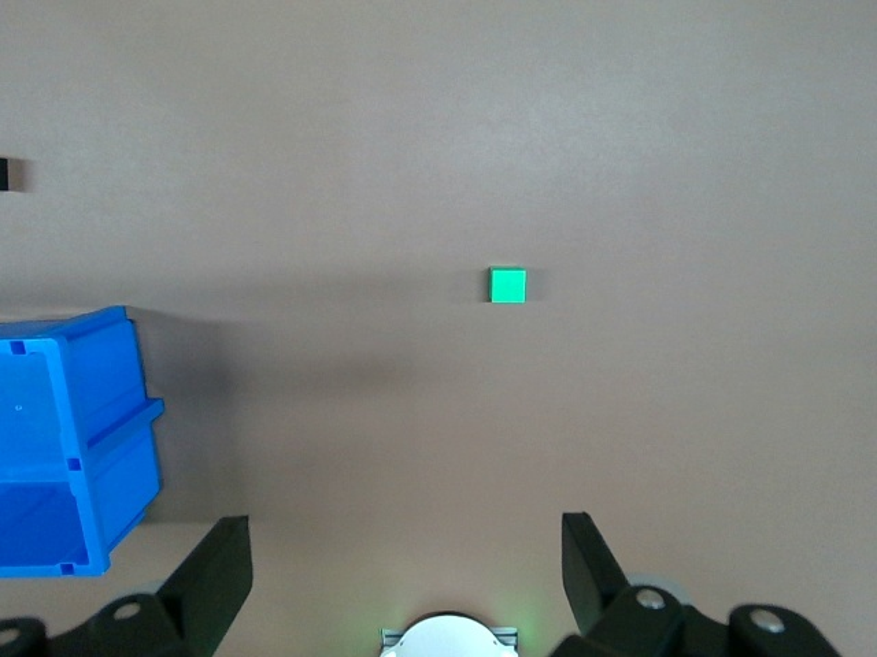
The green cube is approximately 0.04 metres in width.
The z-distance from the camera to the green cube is 0.57 metres.
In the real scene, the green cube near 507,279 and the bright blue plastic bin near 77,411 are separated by 0.44 metres, point to point.
